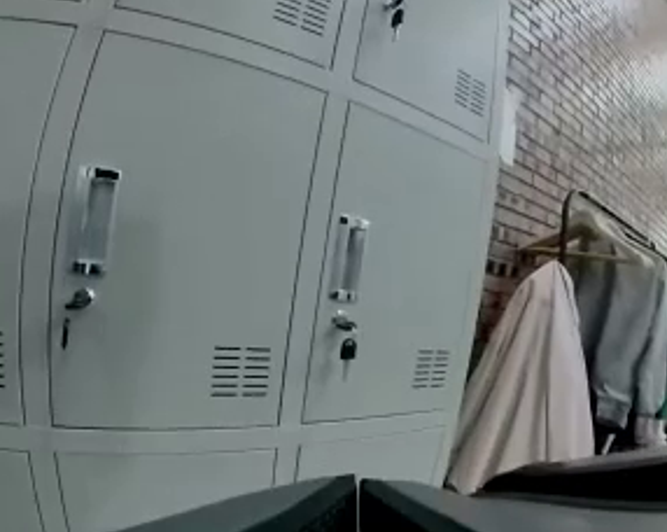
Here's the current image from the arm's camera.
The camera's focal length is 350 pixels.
Q1. From the camera, how far is the surface at <367, 171>?
[A] 0.457 m [B] 0.692 m
A1. A

Q2. Camera distance of the grey lockers at <192, 215>?
[A] 0.369 m [B] 0.204 m
A2. A

Q3. Taking 0.31 m as the threshold, is the surface at <246, 148> beyond it from the camera?
[A] Yes [B] No
A3. A

Q4. From the camera, how far is the surface at <567, 442>?
[A] 0.469 m [B] 0.839 m
A4. B

